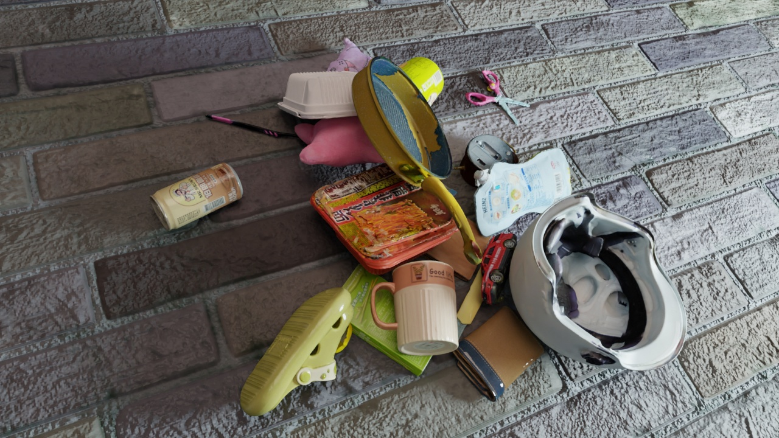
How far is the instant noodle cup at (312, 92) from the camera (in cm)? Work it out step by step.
Edge pixels: (277, 103), (353, 103)
Actual size ≈ 11.9 cm
Size in the image = 353 − 277 = 76 px
Focal length ≈ 560 px
Distance from the camera = focal length × actual size ÷ size in the image = 560 × 11.9 ÷ 76 = 87.7 cm
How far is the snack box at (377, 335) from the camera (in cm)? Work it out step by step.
Edge pixels: (354, 268), (419, 375)
Actual size ≈ 17.4 cm
Size in the image = √((419 − 354)² + (375 − 268)²) = 125 px
Distance from the camera = focal length × actual size ÷ size in the image = 560 × 17.4 ÷ 125 = 78.0 cm
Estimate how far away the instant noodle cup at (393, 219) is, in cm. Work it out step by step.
Edge pixels: (351, 175), (416, 256)
Actual size ≈ 15.0 cm
Size in the image = √((416 − 351)² + (256 − 175)²) = 104 px
Distance from the camera = focal length × actual size ÷ size in the image = 560 × 15.0 ÷ 104 = 80.8 cm
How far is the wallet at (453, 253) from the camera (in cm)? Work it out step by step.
Edge pixels: (474, 222), (445, 263)
Actual size ≈ 7.8 cm
Size in the image = √((474 − 445)² + (263 − 222)²) = 50 px
Distance from the camera = focal length × actual size ÷ size in the image = 560 × 7.8 ÷ 50 = 87.4 cm
